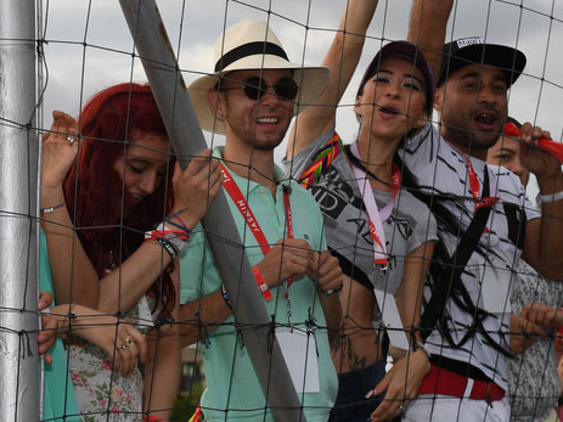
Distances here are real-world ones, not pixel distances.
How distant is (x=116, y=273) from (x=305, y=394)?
0.64m

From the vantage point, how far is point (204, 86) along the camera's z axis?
10.6 ft

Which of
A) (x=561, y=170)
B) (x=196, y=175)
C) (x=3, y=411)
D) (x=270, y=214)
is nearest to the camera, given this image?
(x=3, y=411)

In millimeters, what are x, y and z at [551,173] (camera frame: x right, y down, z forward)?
(774, -110, 3777)

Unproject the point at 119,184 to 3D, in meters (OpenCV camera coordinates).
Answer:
(-0.35, -0.06, 2.70)

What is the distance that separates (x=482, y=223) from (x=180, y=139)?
128cm

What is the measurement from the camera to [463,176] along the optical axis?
3.52 m

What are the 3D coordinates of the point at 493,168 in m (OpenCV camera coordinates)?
(0.59, -0.12, 3.67)

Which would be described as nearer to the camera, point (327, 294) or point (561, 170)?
point (327, 294)

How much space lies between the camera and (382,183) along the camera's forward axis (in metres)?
3.32

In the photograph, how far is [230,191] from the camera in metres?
2.90

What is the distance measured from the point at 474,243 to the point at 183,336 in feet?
3.35

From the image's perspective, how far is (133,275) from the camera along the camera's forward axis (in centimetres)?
253

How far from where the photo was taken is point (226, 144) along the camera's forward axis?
3.15m

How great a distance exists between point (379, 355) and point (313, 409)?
38 centimetres

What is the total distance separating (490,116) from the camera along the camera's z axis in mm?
3720

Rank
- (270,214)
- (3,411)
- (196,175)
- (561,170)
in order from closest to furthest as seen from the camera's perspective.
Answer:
(3,411)
(196,175)
(270,214)
(561,170)

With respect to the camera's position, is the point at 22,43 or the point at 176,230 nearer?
the point at 22,43

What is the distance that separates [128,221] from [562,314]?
157cm

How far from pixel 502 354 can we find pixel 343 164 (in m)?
0.68

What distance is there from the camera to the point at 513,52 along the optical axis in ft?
12.3

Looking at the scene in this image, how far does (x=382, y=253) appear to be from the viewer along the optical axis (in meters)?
3.19

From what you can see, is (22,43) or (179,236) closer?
(22,43)
